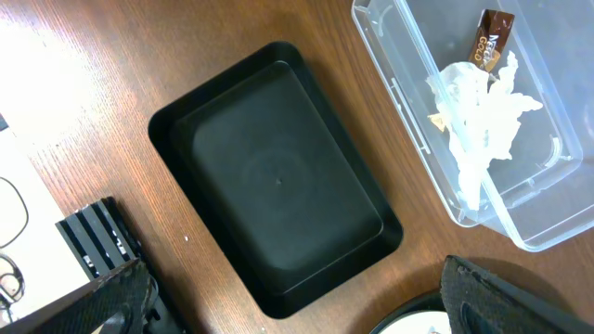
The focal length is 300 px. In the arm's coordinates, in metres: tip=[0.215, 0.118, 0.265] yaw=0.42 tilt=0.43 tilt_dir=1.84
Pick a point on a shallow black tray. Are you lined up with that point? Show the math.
Shallow black tray: pixel (251, 139)
Spot straight below the gripper: (281, 188)
Error right in the picture ≈ -0.037 m
Error up in the picture ≈ 0.058 m
Picture right, in the arm's axes = (cos(yaw), sin(yaw)) = (cos(0.42), sin(0.42)) = (0.913, 0.408)
Picture up, in the arm's axes = (-sin(yaw), cos(yaw)) = (-0.408, 0.913)
Move = error right * picture right + error up * picture up = -0.037 * (0.913, 0.408) + 0.058 * (-0.408, 0.913) = (-0.057, 0.038) m
Target = tip + move = (0.215, 0.118) + (-0.057, 0.038) = (0.158, 0.156) m
Distance to move = sqrt((-0.057)^2 + 0.038^2) = 0.069 m
Lined up (within 0.02 m)? 0.069 >= 0.02, so no
